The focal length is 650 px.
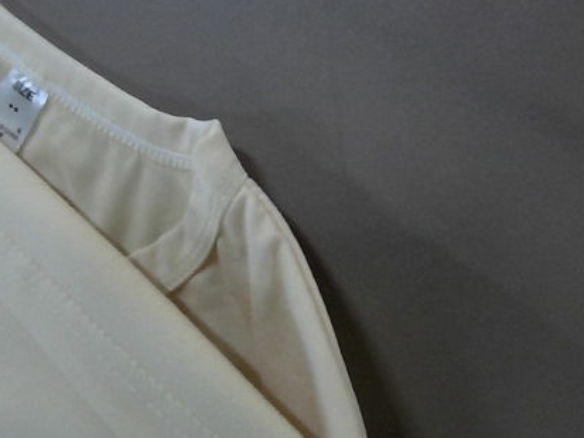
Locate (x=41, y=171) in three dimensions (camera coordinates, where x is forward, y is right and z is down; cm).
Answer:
(22.8, -8.7, -1.6)

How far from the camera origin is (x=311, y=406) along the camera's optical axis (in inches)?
6.94

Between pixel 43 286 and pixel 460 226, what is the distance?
130mm

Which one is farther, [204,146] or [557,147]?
[204,146]

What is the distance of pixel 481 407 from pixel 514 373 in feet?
0.04

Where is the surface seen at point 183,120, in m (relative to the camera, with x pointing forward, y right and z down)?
(0.210, -0.035, -0.031)

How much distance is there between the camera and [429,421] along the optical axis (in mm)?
188

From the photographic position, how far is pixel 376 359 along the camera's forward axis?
193 millimetres

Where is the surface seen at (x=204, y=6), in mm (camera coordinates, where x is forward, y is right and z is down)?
(213, -29, -69)

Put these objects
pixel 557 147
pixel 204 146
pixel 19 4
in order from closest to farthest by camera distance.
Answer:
1. pixel 557 147
2. pixel 204 146
3. pixel 19 4

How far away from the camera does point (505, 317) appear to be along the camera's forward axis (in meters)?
0.18

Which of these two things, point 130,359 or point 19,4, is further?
point 19,4

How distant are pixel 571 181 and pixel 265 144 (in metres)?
0.09

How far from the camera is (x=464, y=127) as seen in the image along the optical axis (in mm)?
186

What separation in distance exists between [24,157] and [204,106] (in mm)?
69

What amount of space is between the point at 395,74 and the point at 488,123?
3.1cm

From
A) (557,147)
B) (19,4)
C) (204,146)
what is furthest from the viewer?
(19,4)

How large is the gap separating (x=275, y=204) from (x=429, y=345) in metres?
0.06

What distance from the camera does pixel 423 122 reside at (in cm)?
19.0

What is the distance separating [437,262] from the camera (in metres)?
0.19

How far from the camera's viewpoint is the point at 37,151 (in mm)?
228

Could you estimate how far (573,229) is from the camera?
0.579 feet

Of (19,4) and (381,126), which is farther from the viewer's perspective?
(19,4)
